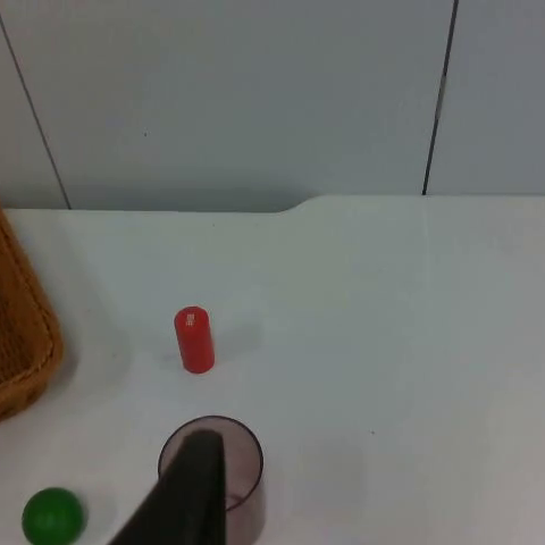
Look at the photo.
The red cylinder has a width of 27 millimeters.
